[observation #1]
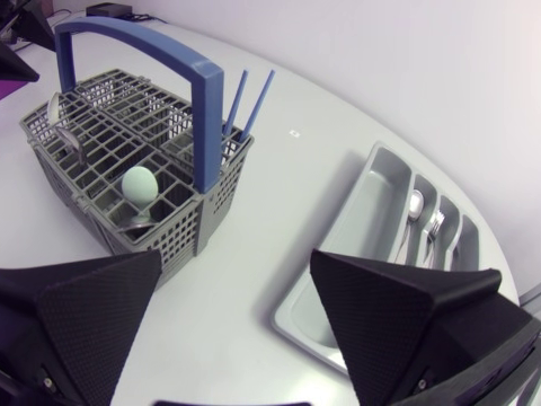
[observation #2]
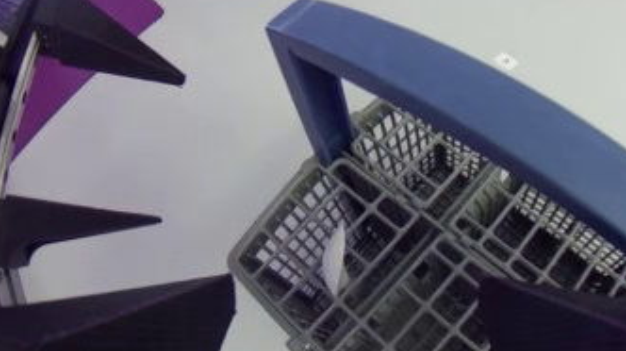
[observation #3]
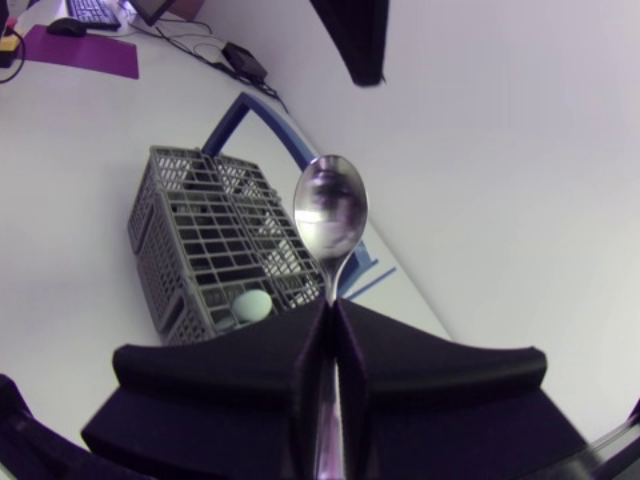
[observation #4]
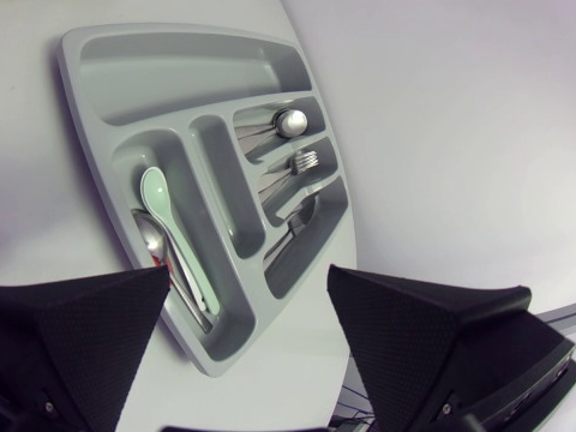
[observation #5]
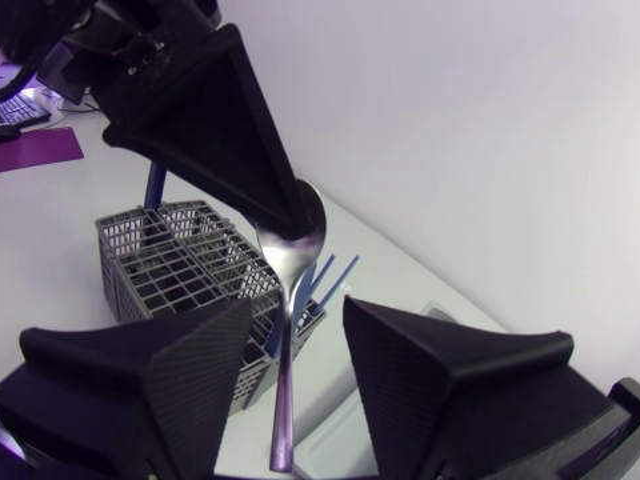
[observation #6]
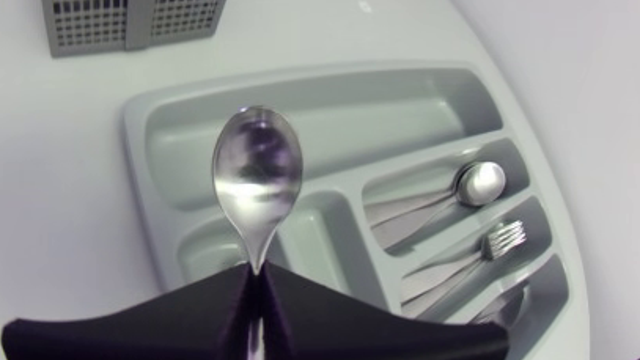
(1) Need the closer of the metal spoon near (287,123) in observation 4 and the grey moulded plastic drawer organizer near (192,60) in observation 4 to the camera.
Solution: grey moulded plastic drawer organizer
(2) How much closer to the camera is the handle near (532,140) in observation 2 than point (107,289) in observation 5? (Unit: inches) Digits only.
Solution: 8.4
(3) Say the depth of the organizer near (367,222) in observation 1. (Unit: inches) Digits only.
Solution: 14.8
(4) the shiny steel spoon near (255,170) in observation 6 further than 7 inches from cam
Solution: No.
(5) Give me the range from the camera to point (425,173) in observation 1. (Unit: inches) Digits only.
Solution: 20.9
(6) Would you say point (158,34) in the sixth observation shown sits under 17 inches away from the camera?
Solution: Yes.
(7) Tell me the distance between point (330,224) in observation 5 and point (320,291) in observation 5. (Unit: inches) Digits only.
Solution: 9.6
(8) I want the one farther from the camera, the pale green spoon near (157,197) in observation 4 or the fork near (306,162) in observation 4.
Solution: fork
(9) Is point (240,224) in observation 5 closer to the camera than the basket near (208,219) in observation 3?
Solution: No.
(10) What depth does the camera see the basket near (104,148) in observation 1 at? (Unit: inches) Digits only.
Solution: 7.0
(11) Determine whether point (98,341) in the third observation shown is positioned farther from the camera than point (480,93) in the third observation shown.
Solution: No.
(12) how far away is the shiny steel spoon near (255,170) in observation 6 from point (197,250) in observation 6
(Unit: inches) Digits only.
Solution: 4.7
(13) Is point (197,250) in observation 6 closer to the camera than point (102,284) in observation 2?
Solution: Yes.
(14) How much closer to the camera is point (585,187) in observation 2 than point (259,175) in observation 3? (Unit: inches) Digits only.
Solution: 11.7
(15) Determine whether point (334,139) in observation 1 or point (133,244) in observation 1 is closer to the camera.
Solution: point (133,244) in observation 1
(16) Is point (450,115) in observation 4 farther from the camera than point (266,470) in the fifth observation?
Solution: Yes.
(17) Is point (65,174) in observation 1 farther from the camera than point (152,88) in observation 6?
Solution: No.
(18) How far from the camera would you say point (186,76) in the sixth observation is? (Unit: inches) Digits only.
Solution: 10.2
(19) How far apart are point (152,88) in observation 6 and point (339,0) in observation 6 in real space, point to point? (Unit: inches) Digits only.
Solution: 10.4
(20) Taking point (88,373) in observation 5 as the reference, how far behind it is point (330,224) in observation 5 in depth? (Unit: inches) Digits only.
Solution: 26.5
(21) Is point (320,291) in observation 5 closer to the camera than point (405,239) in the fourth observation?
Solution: Yes.
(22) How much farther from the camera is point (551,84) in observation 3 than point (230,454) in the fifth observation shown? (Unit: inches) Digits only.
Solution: 9.7
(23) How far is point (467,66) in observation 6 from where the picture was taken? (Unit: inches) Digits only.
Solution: 14.0
